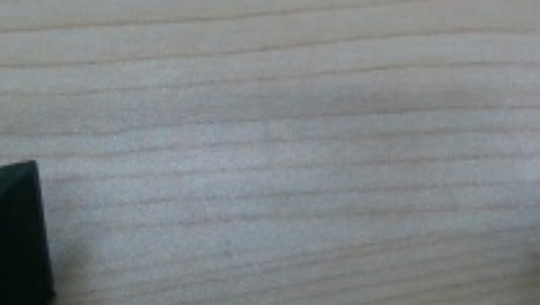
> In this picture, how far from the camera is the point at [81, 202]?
10.3 cm
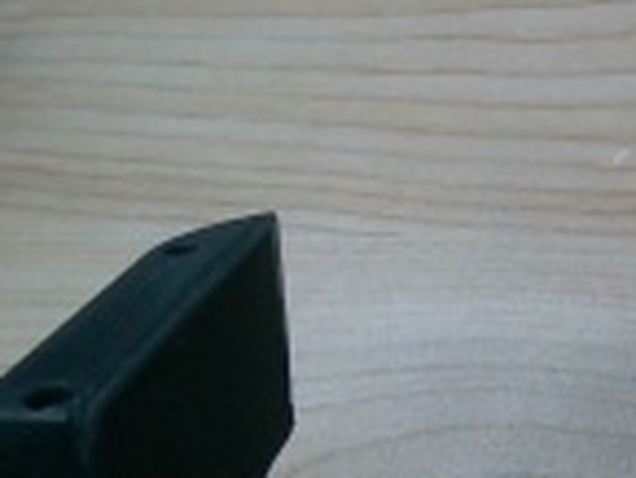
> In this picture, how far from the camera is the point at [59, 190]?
20.1 cm
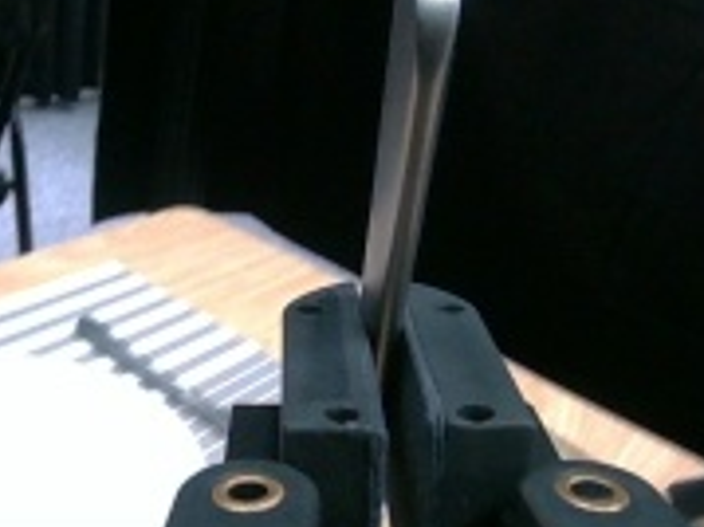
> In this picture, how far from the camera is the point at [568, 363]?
145.4 cm
